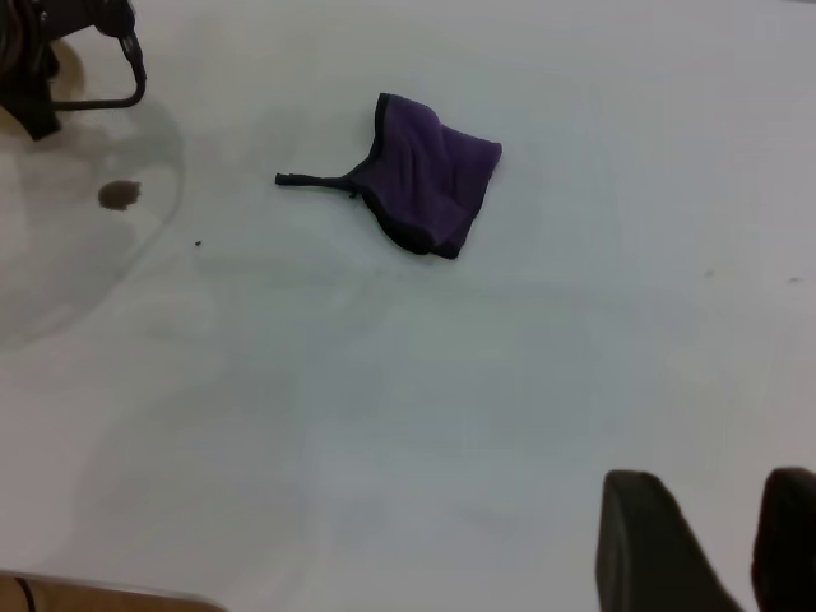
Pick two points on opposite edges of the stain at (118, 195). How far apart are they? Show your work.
True size ≈ 3.3 cm
Opposite edges: (97, 195), (139, 195)
Apparent size = 139 - 97 = 42 px
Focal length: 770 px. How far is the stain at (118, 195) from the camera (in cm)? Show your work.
Depth = focal length · true size / apparent size = 770 · 3.3 / 42 = 60.5 cm
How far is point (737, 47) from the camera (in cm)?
70.0
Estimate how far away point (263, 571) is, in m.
0.462
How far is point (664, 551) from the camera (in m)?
0.098
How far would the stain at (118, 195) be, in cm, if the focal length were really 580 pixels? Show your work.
Depth = focal length · true size / apparent size = 580 · 3.3 / 42 = 45.6 cm
